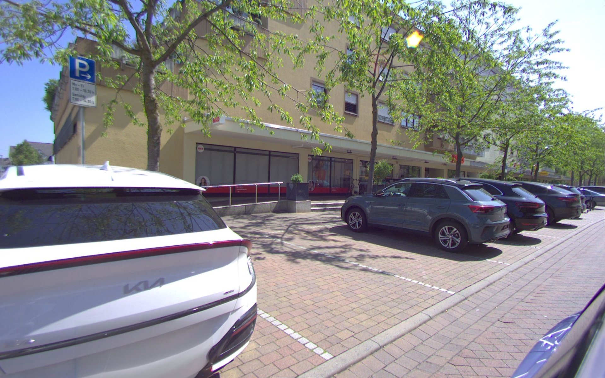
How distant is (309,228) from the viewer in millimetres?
8975

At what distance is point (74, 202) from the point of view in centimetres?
184

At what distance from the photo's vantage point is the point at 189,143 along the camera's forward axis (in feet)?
42.4

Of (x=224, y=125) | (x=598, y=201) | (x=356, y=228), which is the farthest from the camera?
(x=598, y=201)

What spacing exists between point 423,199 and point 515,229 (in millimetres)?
3144

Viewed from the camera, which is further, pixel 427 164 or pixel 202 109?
pixel 427 164

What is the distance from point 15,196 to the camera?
1784 mm

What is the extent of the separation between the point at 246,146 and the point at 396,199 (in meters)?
8.64

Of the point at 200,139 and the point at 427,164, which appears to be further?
the point at 427,164

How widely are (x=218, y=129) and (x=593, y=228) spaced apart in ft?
46.4

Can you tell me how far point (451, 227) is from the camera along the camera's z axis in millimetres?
7000

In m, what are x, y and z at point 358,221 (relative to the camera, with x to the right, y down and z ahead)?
(1.67, 0.96, 8.71)

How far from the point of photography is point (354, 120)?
1950 centimetres

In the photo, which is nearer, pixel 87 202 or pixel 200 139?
pixel 87 202

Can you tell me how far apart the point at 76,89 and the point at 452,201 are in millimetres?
7715

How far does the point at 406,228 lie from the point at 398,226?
8.6 inches

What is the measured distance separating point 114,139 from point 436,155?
19734 millimetres

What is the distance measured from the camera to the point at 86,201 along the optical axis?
74.2 inches

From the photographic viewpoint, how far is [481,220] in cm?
642

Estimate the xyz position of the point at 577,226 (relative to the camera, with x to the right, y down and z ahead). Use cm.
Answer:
(1017, 145, 1142)

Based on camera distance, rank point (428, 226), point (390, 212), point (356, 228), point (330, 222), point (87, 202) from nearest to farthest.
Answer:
point (87, 202), point (428, 226), point (390, 212), point (356, 228), point (330, 222)

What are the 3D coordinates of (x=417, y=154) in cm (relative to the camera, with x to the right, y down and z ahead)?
(774, -193, 2045)

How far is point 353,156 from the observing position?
1958 centimetres
